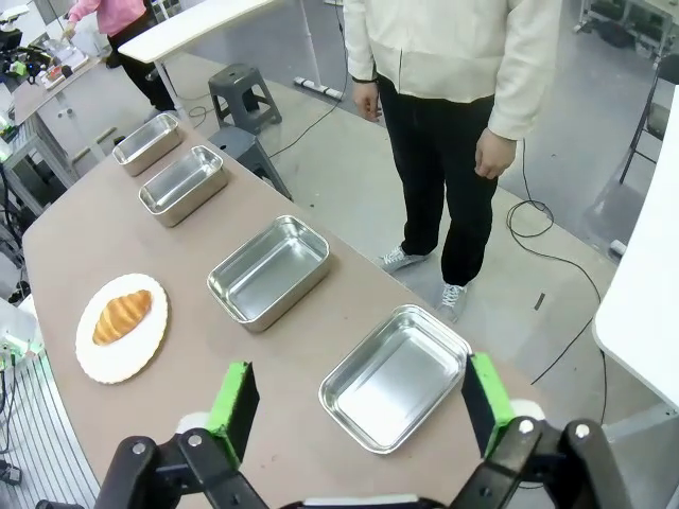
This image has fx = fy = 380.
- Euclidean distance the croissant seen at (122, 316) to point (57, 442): 0.441 m
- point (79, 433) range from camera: 0.522 m
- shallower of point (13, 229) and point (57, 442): Point (57, 442)
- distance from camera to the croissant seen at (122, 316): 0.596 m
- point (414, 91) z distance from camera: 0.794 m
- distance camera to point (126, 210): 0.809 m
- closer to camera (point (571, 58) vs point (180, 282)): Point (180, 282)
